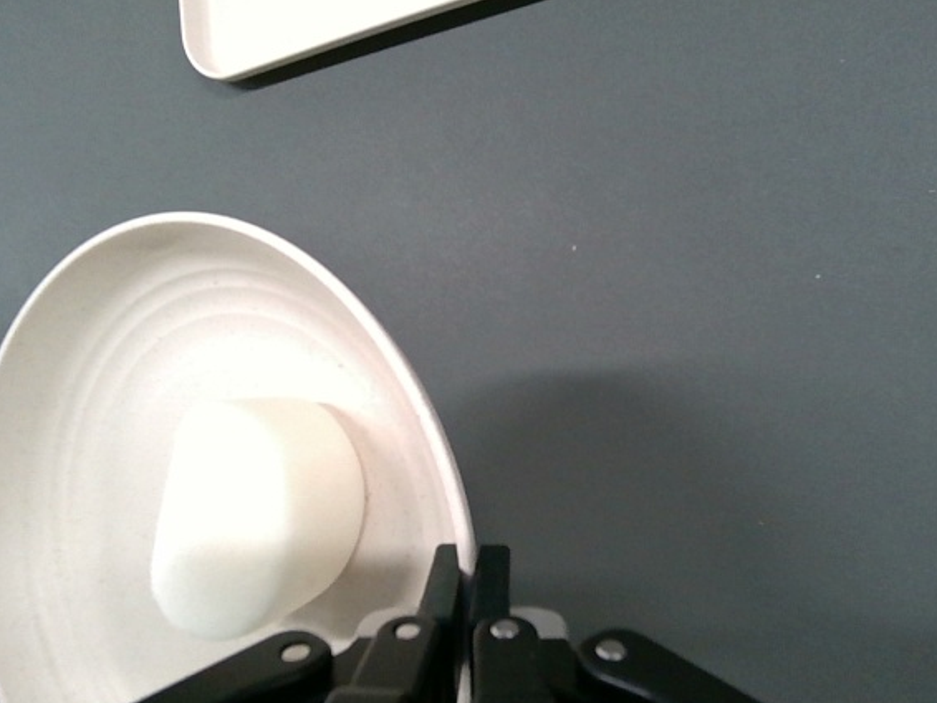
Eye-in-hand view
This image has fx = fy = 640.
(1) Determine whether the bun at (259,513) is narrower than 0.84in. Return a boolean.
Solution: False
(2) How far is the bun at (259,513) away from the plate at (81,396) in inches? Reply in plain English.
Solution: Straight-line distance, the bun at (259,513) to the plate at (81,396): 3.8in.
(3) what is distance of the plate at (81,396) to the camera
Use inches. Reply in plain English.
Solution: The camera sees the plate at (81,396) at a depth of 8.0in.
